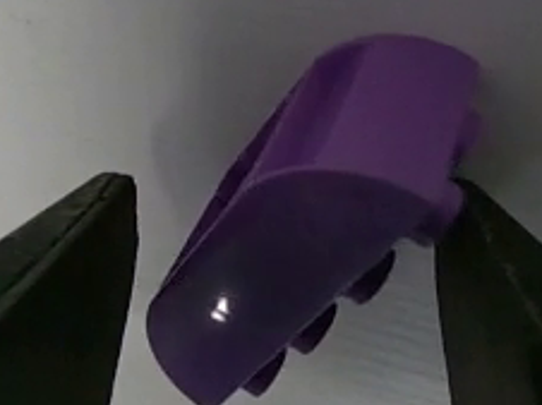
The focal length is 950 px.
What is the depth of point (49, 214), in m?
0.124
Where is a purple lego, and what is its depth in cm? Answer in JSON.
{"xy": [358, 154], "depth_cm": 11.6}
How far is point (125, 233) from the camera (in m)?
0.138
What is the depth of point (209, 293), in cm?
13.1
